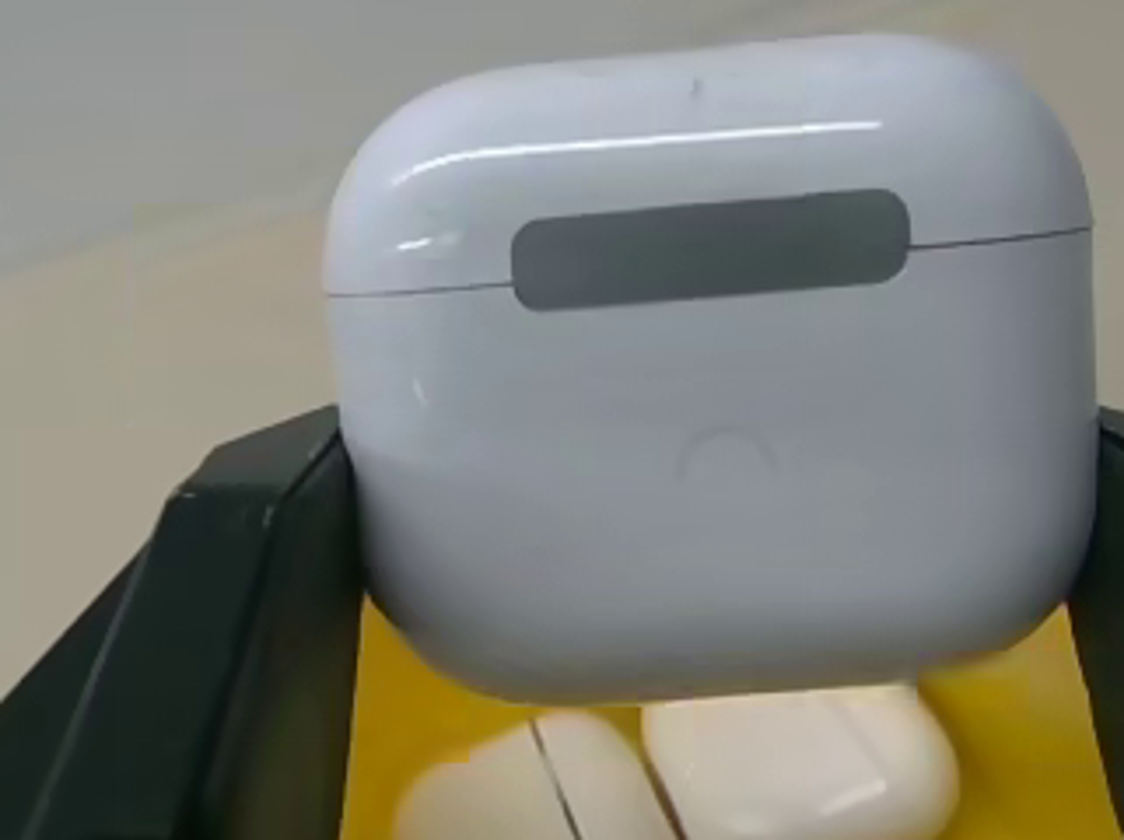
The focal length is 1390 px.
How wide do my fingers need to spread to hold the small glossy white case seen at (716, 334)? About 0.047 metres.
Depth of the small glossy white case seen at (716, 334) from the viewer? It's roughly 0.085 metres from the lens.
